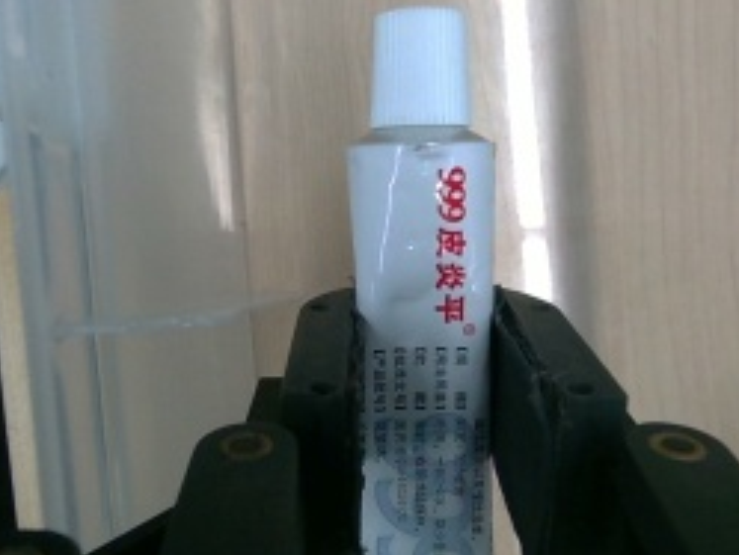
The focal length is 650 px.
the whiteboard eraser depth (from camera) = Not visible
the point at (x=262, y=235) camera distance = 18 cm
